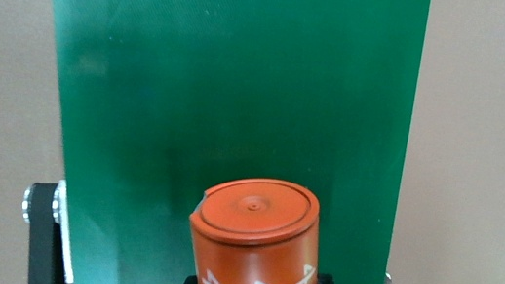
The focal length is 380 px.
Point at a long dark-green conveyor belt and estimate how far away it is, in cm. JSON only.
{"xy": [242, 61], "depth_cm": 15.3}
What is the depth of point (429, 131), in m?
0.264
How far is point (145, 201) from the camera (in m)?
0.160
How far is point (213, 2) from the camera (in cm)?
14.5
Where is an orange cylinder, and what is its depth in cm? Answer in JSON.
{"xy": [256, 274], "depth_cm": 11.5}
